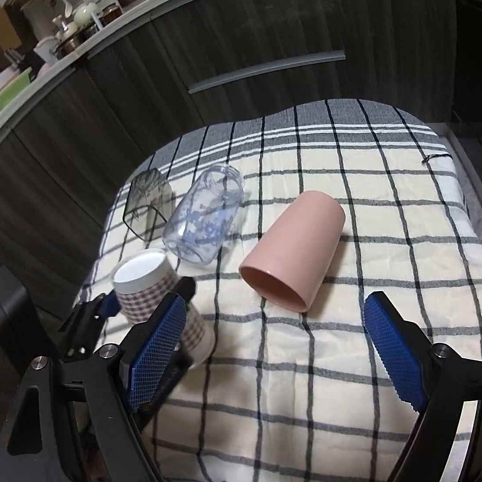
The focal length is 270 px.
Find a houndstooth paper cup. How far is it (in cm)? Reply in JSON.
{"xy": [143, 277], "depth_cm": 17.0}
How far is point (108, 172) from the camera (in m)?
0.967
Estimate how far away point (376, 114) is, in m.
0.412
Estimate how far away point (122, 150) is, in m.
1.050
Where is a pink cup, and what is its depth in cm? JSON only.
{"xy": [288, 263], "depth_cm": 21.9}
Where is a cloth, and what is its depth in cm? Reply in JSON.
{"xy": [293, 403], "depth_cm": 20.5}
